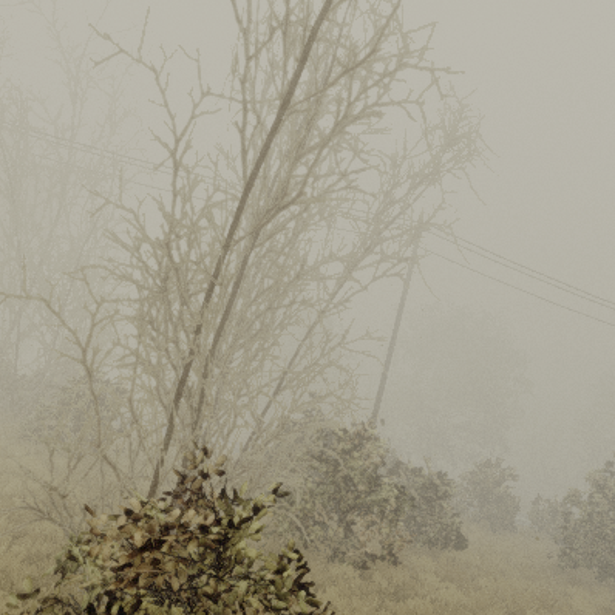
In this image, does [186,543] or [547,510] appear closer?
[186,543]

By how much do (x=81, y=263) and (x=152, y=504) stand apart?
1872 centimetres

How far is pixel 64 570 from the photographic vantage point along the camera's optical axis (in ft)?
13.8

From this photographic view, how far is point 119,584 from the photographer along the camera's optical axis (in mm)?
2935

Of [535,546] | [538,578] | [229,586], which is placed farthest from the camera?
[535,546]

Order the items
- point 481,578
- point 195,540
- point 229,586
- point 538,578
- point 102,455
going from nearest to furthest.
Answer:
point 195,540, point 229,586, point 102,455, point 481,578, point 538,578

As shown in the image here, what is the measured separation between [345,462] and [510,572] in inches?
301

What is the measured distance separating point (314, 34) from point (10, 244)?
1903cm

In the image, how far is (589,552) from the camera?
14883mm

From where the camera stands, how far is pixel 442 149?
12364mm

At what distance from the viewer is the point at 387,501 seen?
35.5 feet

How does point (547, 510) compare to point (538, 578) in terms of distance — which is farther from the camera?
point (547, 510)

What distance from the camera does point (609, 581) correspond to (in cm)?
1501

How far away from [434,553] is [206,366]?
35.2 ft

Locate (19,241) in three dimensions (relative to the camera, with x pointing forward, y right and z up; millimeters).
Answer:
(18533, -10358, 2271)

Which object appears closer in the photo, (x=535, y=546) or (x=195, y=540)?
(x=195, y=540)

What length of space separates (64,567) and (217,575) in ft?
5.54
